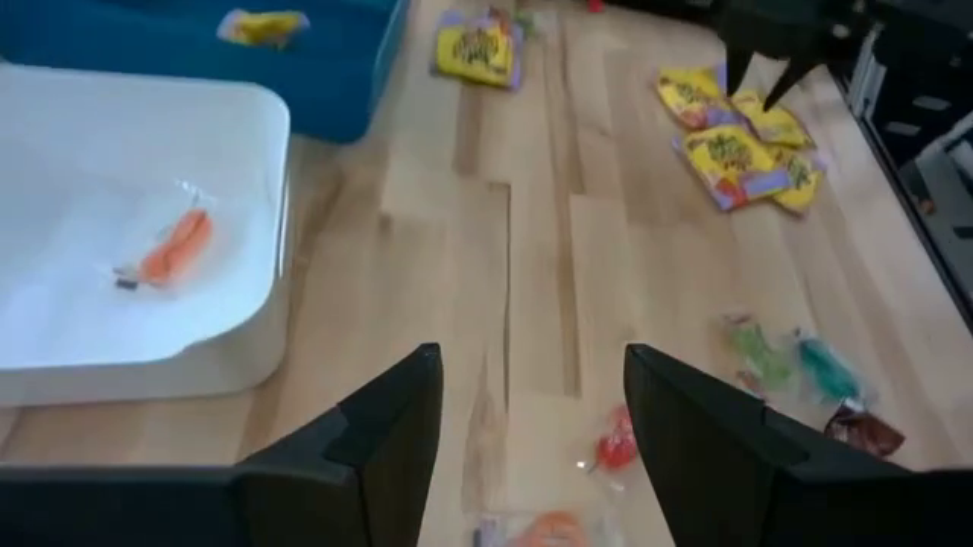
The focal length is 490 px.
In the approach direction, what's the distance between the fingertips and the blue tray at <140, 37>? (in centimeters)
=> 21.7 cm
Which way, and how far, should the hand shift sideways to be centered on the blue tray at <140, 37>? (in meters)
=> left by 0.215 m
